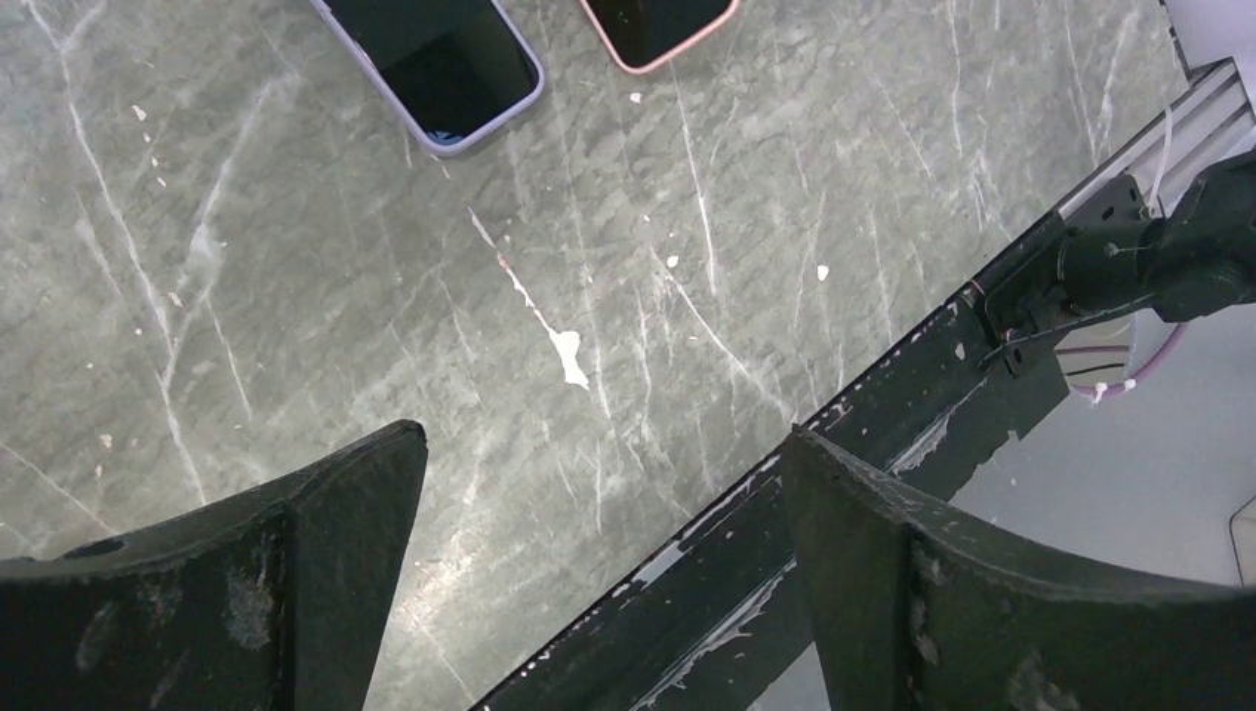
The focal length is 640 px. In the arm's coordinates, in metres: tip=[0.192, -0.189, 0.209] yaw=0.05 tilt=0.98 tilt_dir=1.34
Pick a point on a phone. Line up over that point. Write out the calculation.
Phone: at (442, 52)
Spot straight below the gripper: (472, 406)
Error right in the image ≈ -0.020 m
Error up in the image ≈ 0.174 m
Image right, in the arm's axes = (cos(yaw), sin(yaw)) = (cos(0.05), sin(0.05)) = (0.999, 0.050)
Image up, in the arm's axes = (-sin(yaw), cos(yaw)) = (-0.050, 0.999)
Move = error right · image right + error up · image up = -0.020 · (0.999, 0.050) + 0.174 · (-0.050, 0.999) = (-0.029, 0.173) m
Target = tip + move = (0.192, -0.189) + (-0.029, 0.173) = (0.163, -0.016) m
Distance to move = √((-0.029)² + 0.173²) = 0.175 m
Lined up before the move (within 0.02 m)? 0.175 ≥ 0.02, so no
